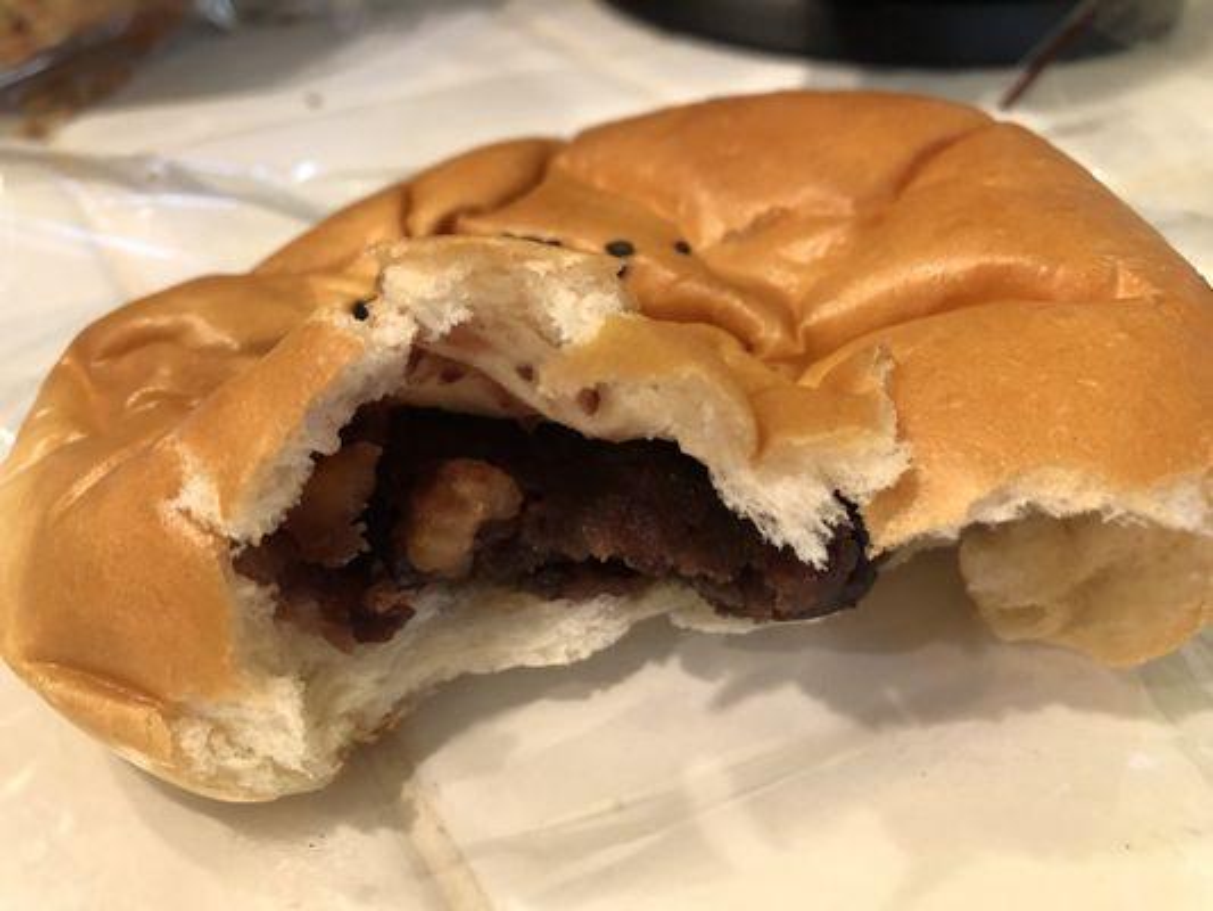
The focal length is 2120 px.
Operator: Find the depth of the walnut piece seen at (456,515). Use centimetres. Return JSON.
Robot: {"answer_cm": 16.9}
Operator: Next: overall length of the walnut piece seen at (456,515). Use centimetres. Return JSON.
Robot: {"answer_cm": 1.0}
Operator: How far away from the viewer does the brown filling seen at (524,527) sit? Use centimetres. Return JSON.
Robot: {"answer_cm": 17.2}
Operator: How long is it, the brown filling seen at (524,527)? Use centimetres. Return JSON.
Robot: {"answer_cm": 5.0}
